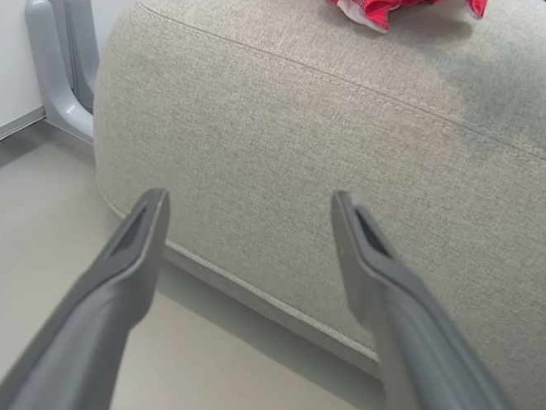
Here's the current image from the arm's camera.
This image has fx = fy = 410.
depth difference (the surface at (10, 104) farther than the surface at (284, 9)): 0.232 m
the grey woven seat near (454, 186) camera range: 0.275 m
camera depth of the surface at (297, 115): 0.297 m
the surface at (41, 167) camera distance: 0.627 m
the surface at (63, 106) camera range: 0.597 m
